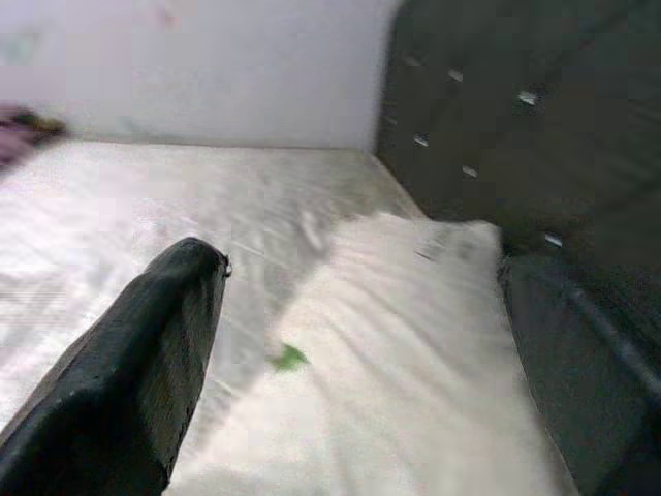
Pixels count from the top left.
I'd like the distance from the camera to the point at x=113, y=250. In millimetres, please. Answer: 827 millimetres.
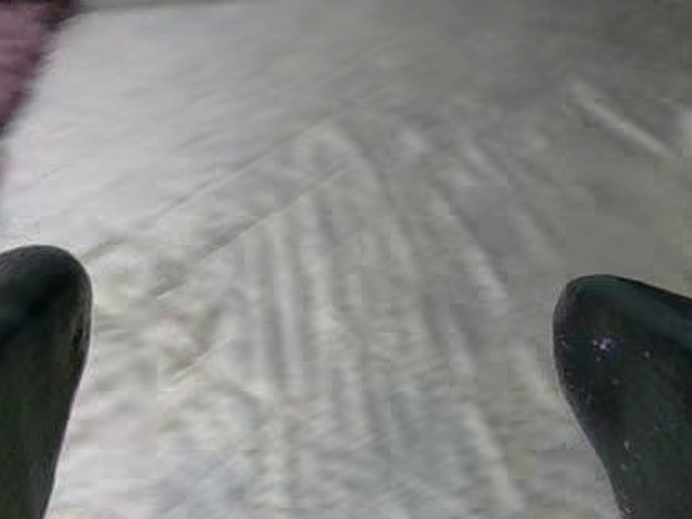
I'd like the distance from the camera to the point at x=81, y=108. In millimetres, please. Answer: 995 millimetres.
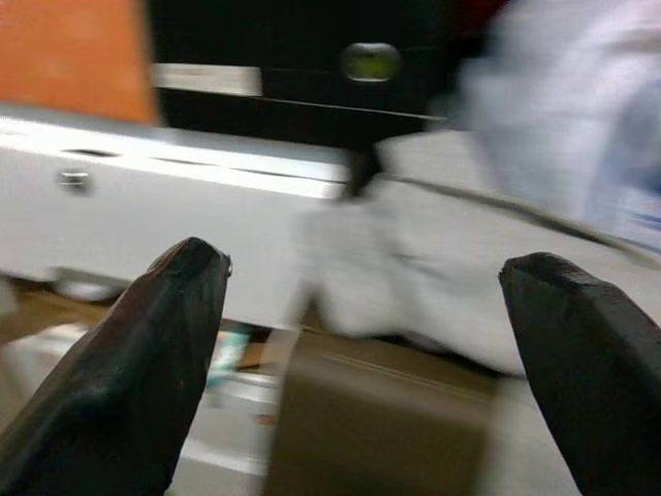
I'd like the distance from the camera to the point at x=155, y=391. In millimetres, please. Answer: 63 millimetres.
